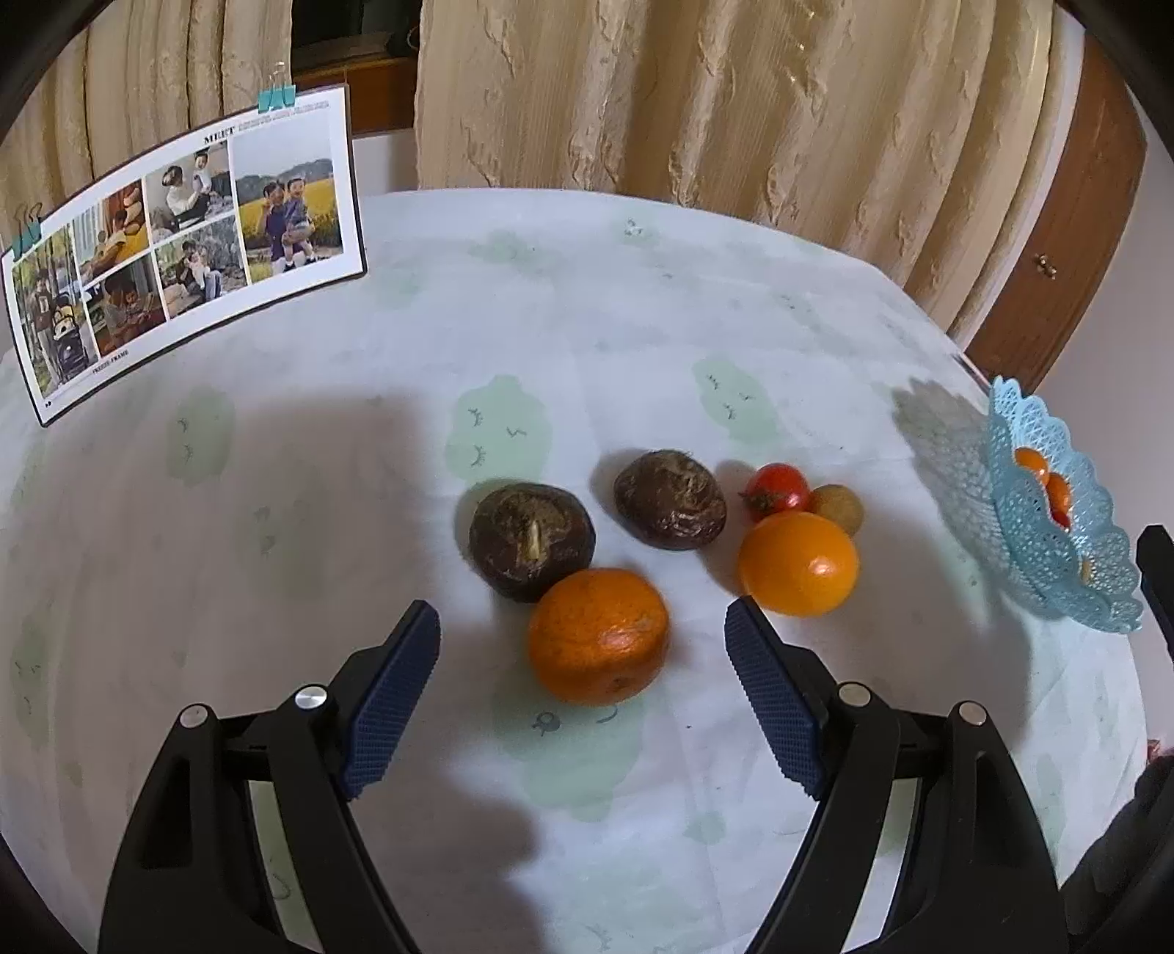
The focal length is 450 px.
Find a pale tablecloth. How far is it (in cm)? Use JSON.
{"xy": [513, 309], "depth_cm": 24.1}
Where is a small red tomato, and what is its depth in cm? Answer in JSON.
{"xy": [777, 487], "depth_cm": 15.9}
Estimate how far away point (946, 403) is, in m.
0.27
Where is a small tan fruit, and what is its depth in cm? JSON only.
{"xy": [837, 507], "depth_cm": 15.8}
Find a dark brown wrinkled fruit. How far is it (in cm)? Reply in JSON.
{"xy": [531, 539], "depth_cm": 12.8}
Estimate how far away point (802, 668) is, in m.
0.08
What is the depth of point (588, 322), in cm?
24.1
